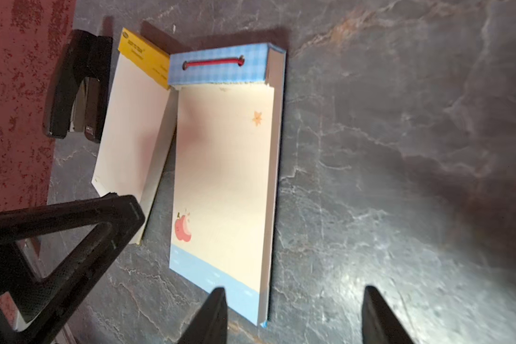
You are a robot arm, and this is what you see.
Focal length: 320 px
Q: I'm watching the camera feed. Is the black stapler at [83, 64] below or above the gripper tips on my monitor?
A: above
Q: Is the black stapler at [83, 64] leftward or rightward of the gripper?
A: left
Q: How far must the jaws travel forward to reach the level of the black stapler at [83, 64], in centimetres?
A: 23.7 cm
